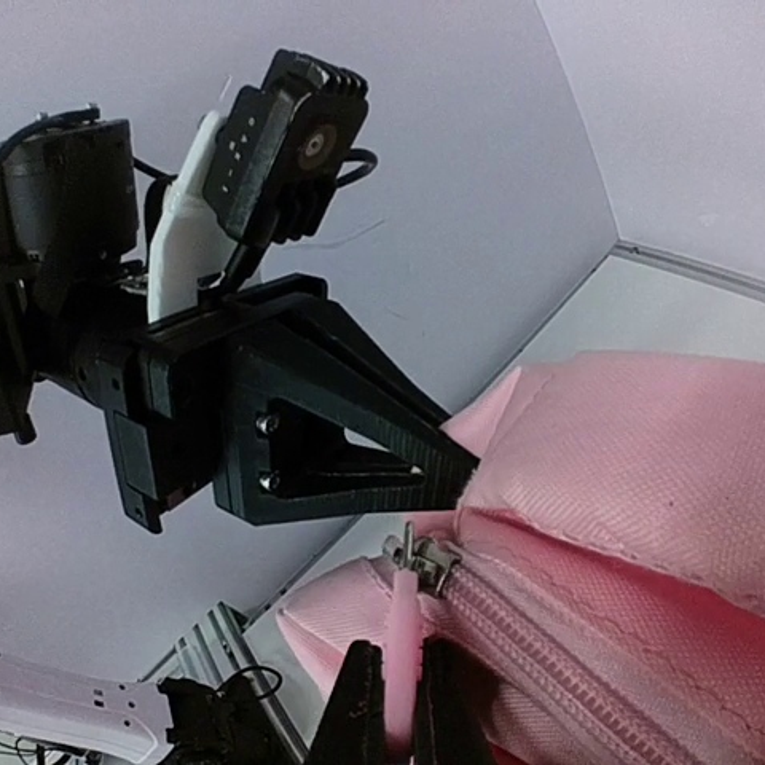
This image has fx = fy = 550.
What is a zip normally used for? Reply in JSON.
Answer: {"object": "zip", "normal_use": "opening and closing a fabric item"}
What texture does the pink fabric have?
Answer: The pink fabric has a fine woven texture.
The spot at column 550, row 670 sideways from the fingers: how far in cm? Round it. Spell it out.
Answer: Two centimetres to the right
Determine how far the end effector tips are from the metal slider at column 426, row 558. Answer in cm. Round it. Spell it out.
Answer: Two centimetres
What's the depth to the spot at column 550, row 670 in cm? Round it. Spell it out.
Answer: Eight centimetres
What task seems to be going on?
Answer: Two robot grippers seem to be working the zip on a pink fabric bag or pouch.
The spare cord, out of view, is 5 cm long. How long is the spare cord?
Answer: 5 cm
